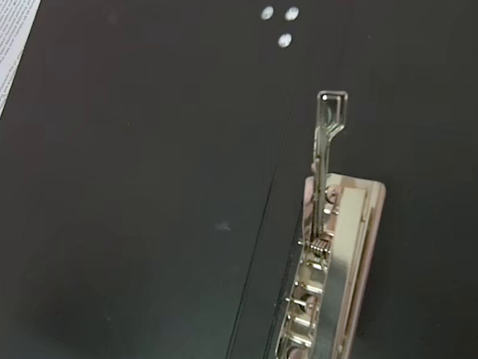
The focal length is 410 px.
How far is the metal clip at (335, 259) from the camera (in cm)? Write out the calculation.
Real span ≈ 3.1 cm
Edges: (299, 253), (369, 265)
Apparent span = √((369 − 299)² + (265 − 253)²) = 71 px
Depth = focal length × real span / apparent span = 410 × 3.1 / 71 = 17.9 cm
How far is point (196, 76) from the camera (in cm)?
23.9
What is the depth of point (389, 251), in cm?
17.5
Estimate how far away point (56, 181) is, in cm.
26.8
